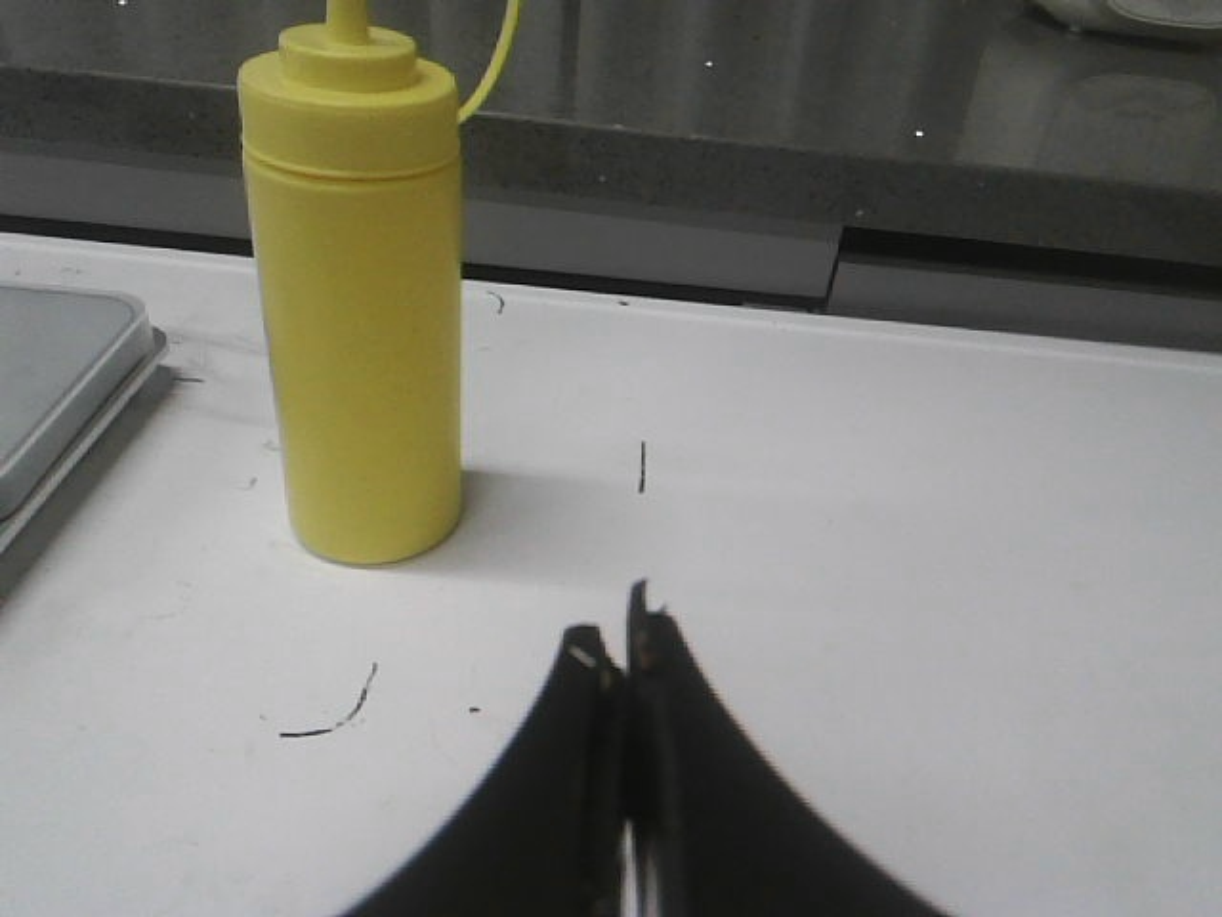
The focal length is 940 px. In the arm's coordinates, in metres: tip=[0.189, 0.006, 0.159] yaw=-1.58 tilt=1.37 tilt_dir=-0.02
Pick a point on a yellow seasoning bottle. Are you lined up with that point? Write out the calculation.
Yellow seasoning bottle: at (363, 323)
Going straight down, the gripper lands: below the image
Error right in the image ≈ -0.074 m
Error up in the image ≈ 0.172 m
Image right, in the arm's axes = (cos(yaw), sin(yaw)) = (cos(-1.58), sin(-1.58)) = (-0.009, -1.000)
Image up, in the arm's axes = (-sin(yaw), cos(yaw)) = (1.000, -0.009)
Move = error right × image right + error up × image up = -0.074 × (-0.009, -1.000) + 0.172 × (1.000, -0.009) = (0.173, 0.072) m
Goal = tip + move = (0.189, 0.006) + (0.173, 0.072) = (0.362, 0.078) m
Length of the move = √(0.173² + 0.072²) = 0.187 m
Lined up (within 0.02 m)? 0.187 ≥ 0.02, so no
